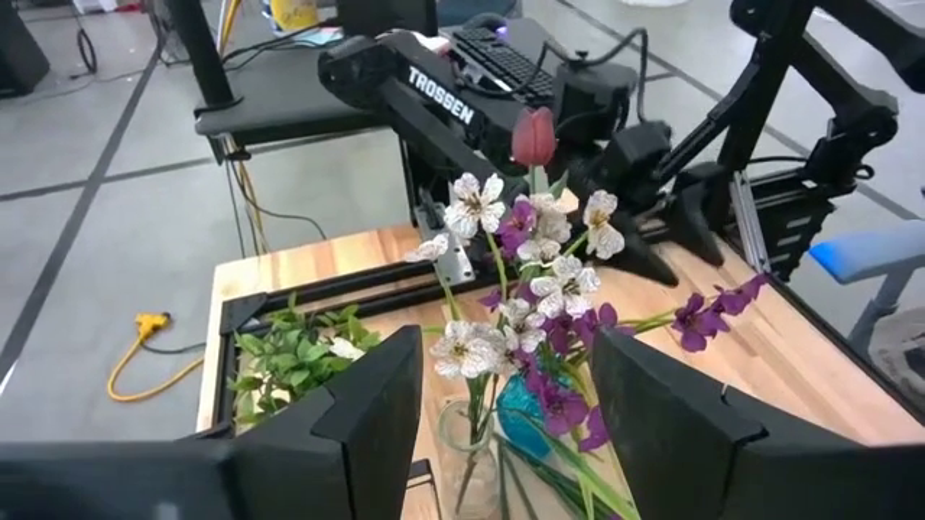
Query: A graduated filter darkens the photo progressively toward its top edge. Which of the dark red bloom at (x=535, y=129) or the vase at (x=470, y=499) gets darkened more?
Result: the dark red bloom
Query: Would packing the dark red bloom away shrink the tally of items left of the gripper in the camera's view?
Result: no
Query: In standard image coordinates, where y grows downward, which of the dark red bloom or the vase has the smaller y value?
Result: the dark red bloom
Query: If the gripper visits the dark red bloom and then comes home, is the outward part of the trip rightward as seen from the wrist camera?
Result: yes
